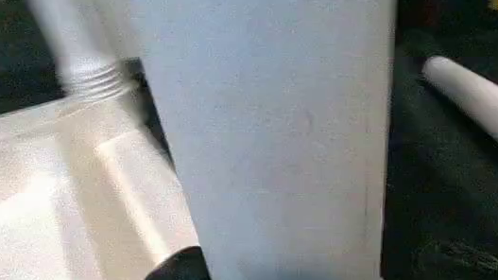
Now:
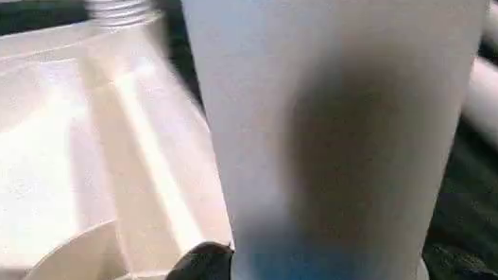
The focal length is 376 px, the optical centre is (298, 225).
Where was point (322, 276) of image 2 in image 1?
moved
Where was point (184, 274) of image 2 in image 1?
on the gripper
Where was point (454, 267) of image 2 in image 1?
on the gripper
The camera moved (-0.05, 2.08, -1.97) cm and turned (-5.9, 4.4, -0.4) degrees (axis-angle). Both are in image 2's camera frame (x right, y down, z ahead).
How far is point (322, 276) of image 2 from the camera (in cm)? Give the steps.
In image 1: it moved, so can't triangulate
Depth by eye ≈ 6.3 cm
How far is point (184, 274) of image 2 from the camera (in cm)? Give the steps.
In image 1: it moves with the camera, so can't triangulate
Depth by eye ≈ 8.0 cm
